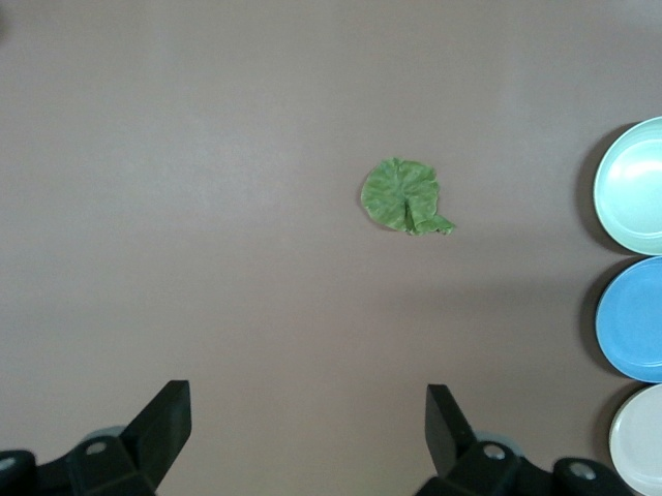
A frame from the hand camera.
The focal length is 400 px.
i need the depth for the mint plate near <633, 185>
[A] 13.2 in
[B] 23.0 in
B
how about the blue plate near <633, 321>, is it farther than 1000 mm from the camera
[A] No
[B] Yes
A
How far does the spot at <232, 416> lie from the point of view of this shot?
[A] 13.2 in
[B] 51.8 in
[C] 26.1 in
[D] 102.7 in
C
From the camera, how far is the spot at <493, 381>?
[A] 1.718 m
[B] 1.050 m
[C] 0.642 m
C
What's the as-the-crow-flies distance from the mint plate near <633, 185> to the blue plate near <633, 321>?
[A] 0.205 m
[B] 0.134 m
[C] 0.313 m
A
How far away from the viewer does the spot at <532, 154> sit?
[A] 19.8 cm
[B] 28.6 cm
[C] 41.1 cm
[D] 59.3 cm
D
